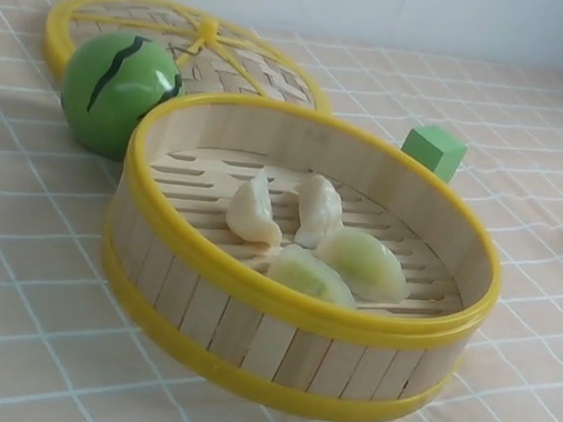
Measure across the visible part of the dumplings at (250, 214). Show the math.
True span ≈ 3.8 cm
Endpoints: (242, 183), (258, 243)
Span in pixels = sqrt((258 - 242)^2 + (243 - 183)^2) = 62 px
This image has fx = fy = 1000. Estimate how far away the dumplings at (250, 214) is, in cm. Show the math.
Depth = focal length * true span / span in pixels = 1000 * 3.8 / 62 = 61.3 cm
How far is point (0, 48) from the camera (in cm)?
74.8
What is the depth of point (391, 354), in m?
0.513
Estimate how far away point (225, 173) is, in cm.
62.6
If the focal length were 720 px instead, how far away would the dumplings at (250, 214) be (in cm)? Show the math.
Depth = focal length * true span / span in pixels = 720 * 3.8 / 62 = 44.1 cm
